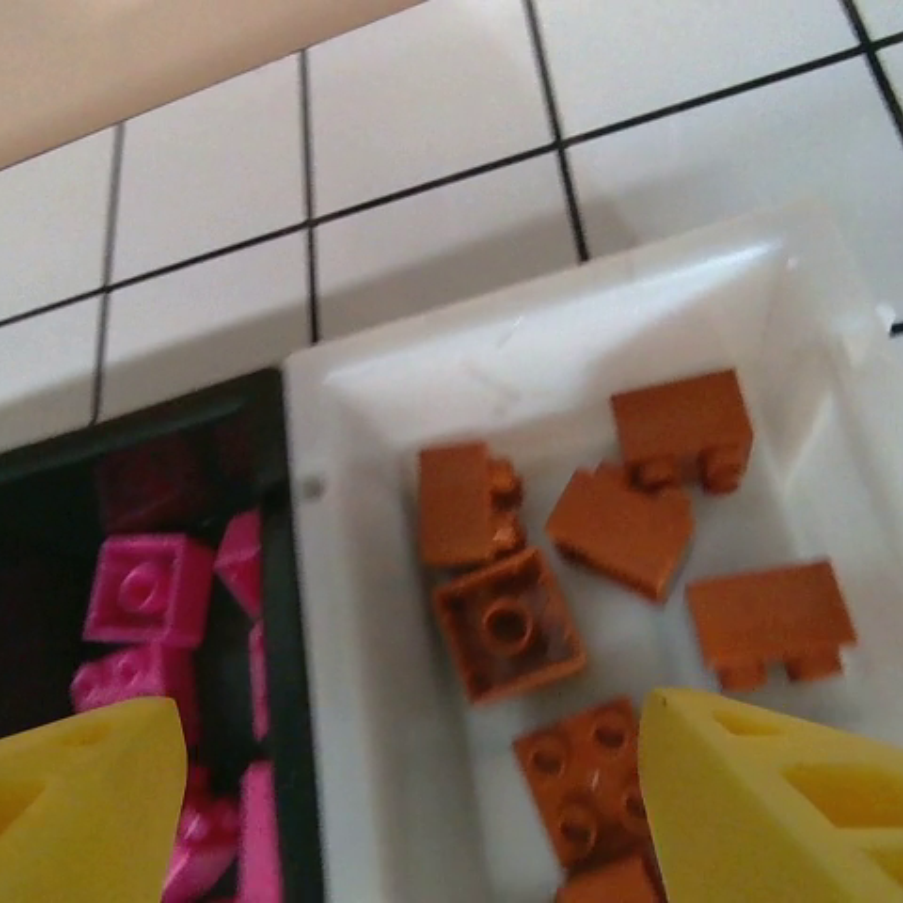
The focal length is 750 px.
Prompt: To get rid of the pink lego at column 151, row 597 with a single half-width crop, which side should I cut away, left or right?
Response: left

Prompt: If the orange-brown lego at column 506, row 621 started tipping sideways toward the pink lego at column 151, row 597, which side of the orange-brown lego at column 506, row 621, left or right as the camera sees it, would need a brace?
Response: left

